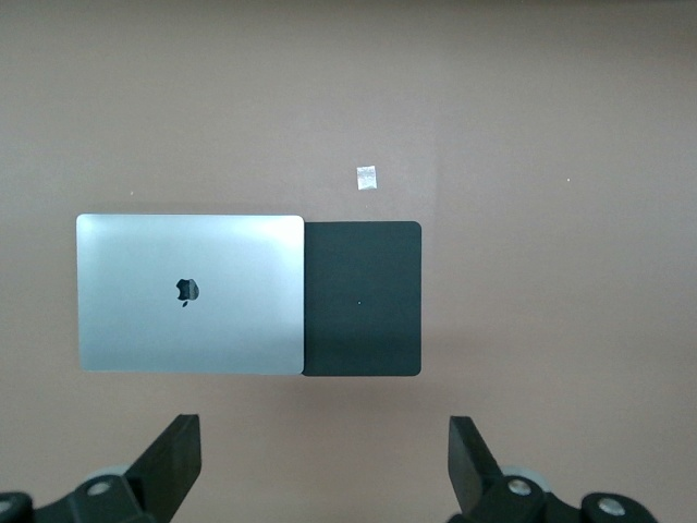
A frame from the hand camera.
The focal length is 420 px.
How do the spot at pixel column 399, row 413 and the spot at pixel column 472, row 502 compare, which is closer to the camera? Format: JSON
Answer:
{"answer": "spot at pixel column 472, row 502"}
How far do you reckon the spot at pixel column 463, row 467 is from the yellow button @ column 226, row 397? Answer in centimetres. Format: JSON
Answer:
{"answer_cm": null}
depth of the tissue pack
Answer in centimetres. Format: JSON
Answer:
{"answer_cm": null}
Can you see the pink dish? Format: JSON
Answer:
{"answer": false}
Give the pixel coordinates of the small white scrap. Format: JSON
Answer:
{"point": [368, 178]}
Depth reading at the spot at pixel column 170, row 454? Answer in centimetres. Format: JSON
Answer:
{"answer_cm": 12.7}
